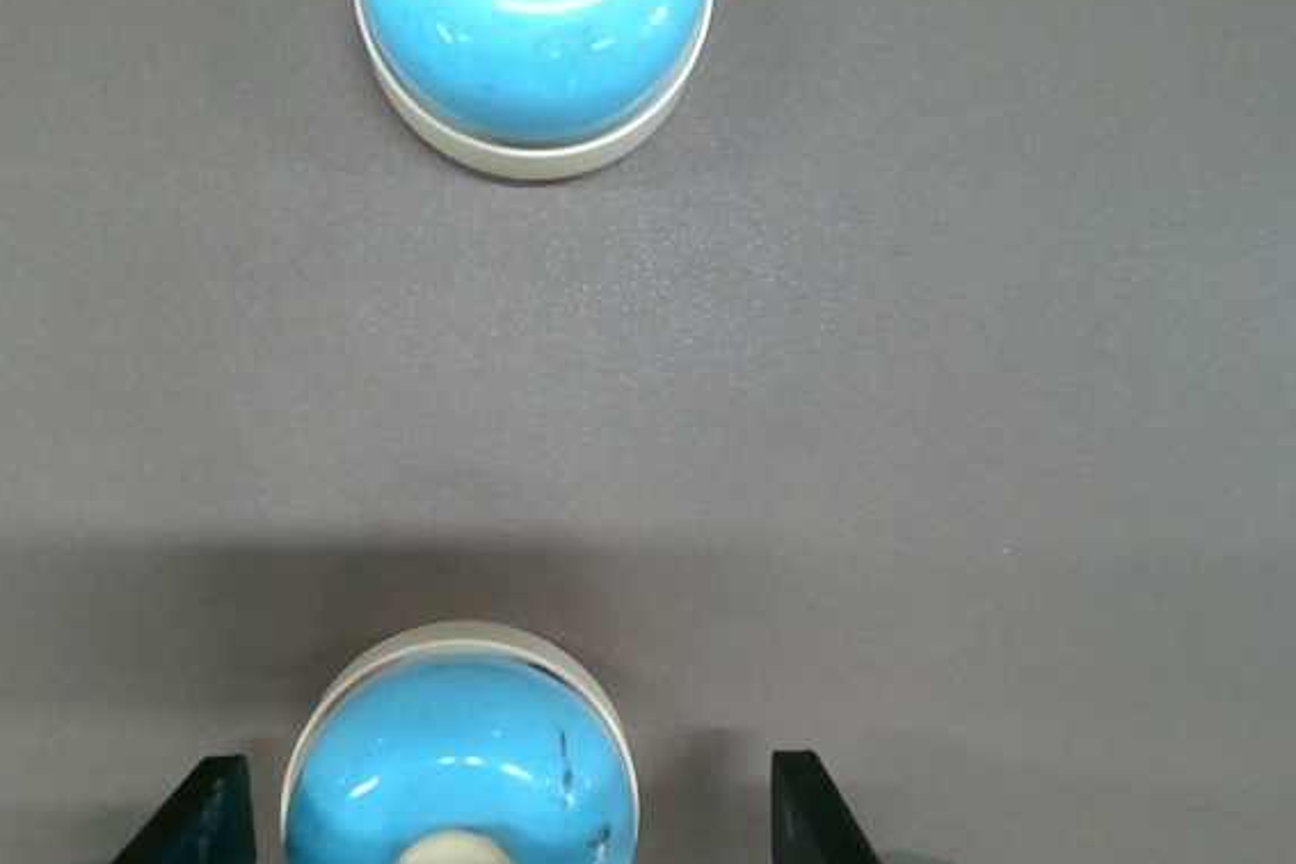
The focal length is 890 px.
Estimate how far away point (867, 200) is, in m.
0.169
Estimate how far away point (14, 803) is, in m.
0.163
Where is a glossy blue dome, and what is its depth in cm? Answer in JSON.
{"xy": [531, 46], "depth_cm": 13.4}
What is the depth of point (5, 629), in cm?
16.2
